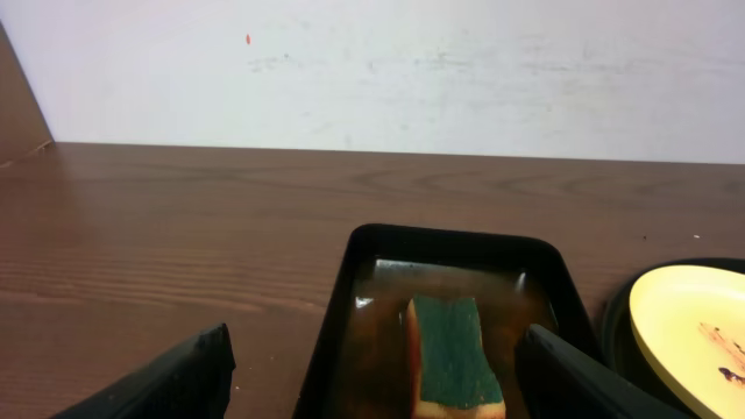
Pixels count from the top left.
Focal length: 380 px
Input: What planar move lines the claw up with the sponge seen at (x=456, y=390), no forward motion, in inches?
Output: 1.9in to the right and 4.9in down
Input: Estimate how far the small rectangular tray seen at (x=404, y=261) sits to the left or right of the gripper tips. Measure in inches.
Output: 1.1in to the right
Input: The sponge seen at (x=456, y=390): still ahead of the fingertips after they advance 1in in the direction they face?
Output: yes
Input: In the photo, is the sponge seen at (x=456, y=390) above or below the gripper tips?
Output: below
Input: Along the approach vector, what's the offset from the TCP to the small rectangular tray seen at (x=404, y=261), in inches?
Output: 9.4in
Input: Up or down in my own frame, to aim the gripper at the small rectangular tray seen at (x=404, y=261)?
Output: down
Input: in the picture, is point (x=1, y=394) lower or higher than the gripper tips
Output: lower
